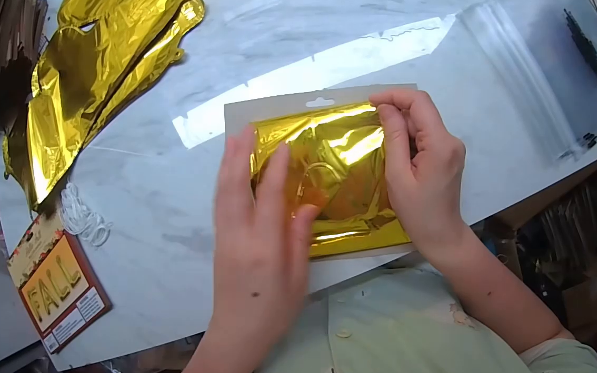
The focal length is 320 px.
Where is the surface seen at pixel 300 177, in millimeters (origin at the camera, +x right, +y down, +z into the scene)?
(2, -8, 293)

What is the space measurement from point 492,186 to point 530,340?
17.4 cm

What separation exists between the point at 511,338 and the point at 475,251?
0.367 ft

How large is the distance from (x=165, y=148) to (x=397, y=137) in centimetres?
23.3

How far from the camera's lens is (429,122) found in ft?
0.73

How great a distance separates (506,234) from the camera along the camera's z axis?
0.55 m

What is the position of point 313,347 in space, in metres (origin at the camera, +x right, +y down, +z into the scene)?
(0.010, 0.141, 0.260)

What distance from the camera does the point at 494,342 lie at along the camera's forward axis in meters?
0.21

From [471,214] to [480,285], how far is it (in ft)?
0.24

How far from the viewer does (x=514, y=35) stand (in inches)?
11.02

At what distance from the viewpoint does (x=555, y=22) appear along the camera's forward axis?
0.895 ft

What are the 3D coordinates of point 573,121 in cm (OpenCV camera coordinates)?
(31.5, -8.5, 27.1)

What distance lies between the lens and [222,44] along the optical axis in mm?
319

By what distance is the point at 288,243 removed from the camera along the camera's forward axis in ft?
0.77

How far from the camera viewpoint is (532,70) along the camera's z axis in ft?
0.91

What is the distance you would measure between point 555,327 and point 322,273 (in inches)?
10.73

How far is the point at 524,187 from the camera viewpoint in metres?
0.28
